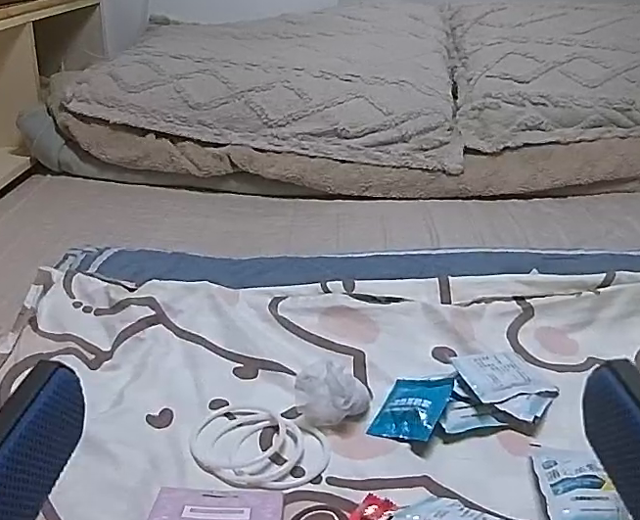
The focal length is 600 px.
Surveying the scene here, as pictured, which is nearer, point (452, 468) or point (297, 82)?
point (452, 468)

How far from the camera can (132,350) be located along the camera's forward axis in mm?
582

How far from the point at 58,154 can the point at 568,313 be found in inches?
34.09

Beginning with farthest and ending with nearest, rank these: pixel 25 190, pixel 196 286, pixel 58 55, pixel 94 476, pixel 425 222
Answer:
pixel 58 55 → pixel 25 190 → pixel 425 222 → pixel 196 286 → pixel 94 476

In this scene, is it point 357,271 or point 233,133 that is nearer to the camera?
point 357,271

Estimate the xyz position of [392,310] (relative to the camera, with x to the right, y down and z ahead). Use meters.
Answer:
(0.076, 0.054, 0.631)

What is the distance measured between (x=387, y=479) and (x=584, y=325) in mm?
288

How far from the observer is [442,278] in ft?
2.182

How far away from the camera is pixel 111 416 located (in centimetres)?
50.1

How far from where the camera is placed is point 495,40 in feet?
3.413

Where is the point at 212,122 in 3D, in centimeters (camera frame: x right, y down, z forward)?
(-18.1, -22.8, 98.5)

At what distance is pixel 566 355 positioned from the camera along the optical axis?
56.7 cm

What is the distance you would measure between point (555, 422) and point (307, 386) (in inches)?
8.70

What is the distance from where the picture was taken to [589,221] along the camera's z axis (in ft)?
2.836

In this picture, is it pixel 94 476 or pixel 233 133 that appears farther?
pixel 233 133

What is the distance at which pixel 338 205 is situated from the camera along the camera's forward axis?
956 millimetres

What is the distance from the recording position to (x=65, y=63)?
133.8cm

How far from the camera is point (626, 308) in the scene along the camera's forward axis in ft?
1.970

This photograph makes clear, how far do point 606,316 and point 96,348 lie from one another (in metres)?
0.534

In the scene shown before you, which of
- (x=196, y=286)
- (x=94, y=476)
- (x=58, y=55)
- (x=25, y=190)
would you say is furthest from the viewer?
(x=58, y=55)

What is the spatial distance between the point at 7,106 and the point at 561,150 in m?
1.036

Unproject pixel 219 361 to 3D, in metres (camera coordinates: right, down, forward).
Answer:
(-0.098, 0.101, 0.584)

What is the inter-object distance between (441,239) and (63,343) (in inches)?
20.56
